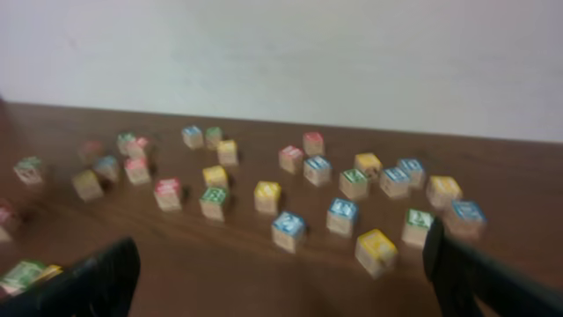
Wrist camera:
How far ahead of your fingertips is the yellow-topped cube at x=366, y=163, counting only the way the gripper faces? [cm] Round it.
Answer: 32 cm
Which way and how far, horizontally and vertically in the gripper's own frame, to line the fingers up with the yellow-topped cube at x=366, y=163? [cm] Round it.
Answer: 13 cm right / 12 cm down
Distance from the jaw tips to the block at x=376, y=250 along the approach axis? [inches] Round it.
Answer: 6 in
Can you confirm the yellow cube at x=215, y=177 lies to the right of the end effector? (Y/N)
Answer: N
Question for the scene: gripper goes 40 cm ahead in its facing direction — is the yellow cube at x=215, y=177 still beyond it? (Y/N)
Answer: N
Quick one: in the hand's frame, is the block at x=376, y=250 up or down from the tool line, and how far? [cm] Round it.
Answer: 14 cm down
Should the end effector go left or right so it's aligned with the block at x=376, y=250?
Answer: right
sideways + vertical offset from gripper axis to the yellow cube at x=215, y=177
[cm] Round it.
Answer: 10 cm left / 13 cm down
